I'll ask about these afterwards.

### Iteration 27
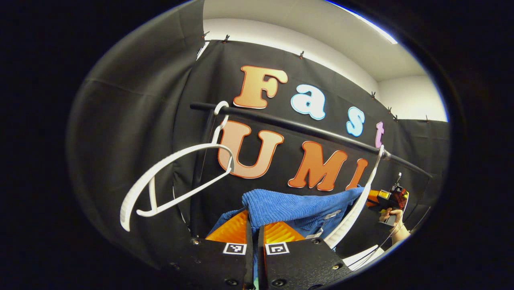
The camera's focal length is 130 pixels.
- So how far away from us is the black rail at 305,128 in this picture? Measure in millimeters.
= 199

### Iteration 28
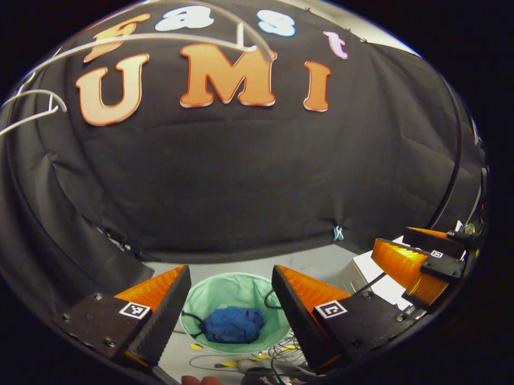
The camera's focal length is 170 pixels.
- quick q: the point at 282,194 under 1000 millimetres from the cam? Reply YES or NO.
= YES.
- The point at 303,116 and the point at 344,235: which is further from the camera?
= point at 344,235
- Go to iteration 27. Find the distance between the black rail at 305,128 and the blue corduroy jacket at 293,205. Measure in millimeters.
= 137
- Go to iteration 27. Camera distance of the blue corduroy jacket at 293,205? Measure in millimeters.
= 130
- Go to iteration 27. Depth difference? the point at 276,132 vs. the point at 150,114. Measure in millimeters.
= 242
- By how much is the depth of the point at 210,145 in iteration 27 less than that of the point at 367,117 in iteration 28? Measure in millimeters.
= 307
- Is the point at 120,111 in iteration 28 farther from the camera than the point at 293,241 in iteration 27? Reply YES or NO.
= YES.
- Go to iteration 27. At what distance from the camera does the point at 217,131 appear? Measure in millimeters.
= 233
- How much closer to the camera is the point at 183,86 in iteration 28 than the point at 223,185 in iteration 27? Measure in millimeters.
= 333
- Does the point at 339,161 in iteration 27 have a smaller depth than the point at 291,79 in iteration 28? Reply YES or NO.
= NO.
